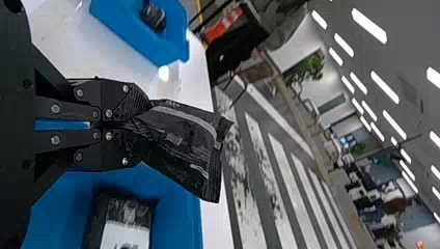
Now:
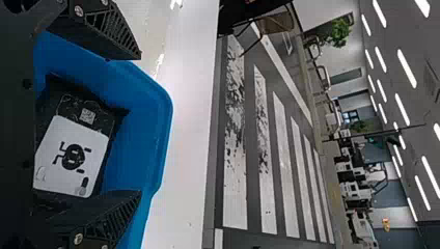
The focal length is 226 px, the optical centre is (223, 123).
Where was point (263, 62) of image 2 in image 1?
[252, 108]
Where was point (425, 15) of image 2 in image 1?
[383, 41]
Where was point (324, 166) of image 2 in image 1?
[337, 197]
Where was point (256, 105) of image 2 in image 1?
[255, 150]
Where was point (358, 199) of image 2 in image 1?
[383, 226]
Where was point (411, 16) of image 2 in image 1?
[372, 43]
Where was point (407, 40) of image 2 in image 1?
[376, 63]
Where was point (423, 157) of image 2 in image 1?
[432, 166]
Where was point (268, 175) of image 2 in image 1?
[283, 220]
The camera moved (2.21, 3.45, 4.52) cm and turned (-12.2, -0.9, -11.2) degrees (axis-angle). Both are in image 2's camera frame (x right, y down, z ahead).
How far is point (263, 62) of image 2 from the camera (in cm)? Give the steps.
In image 1: (252, 108)
Lens distortion: small
Without the rotation = (252, 108) rotated by (12.2, 0.9, 11.2) degrees = (264, 65)
Disparity in y = 65 - 62 = 3 px, too small to triangulate
Depth by eye ≈ 375.7 cm
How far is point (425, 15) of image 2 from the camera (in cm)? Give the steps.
In image 1: (383, 41)
Lens distortion: small
Without the rotation = (383, 41) rotated by (12.2, 0.9, 11.2) degrees = (423, 18)
Disparity in y = 18 - 15 = 3 px, too small to triangulate
Depth by eye ≈ 420.1 cm
